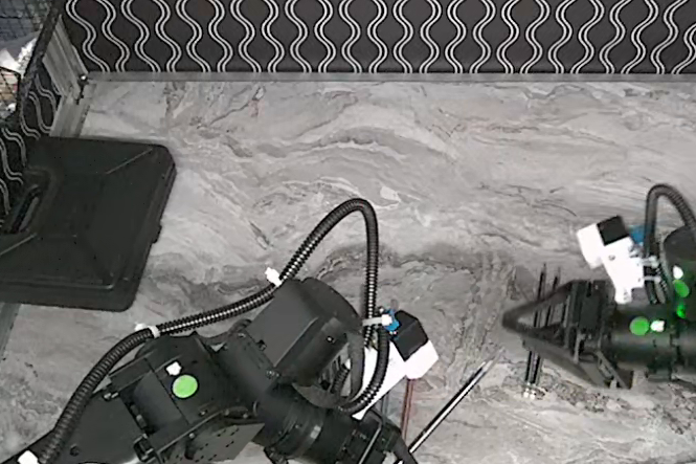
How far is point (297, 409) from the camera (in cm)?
58.6
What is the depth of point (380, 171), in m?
1.124
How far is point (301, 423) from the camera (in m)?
0.585
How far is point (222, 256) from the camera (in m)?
1.025
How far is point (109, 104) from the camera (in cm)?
120.3
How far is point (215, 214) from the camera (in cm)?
107.2
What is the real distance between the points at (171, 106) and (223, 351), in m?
0.715
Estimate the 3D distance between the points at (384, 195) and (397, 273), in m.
0.126
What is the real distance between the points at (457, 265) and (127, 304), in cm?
41.8
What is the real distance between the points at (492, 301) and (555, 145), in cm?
28.0
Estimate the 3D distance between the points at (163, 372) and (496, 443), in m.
0.483
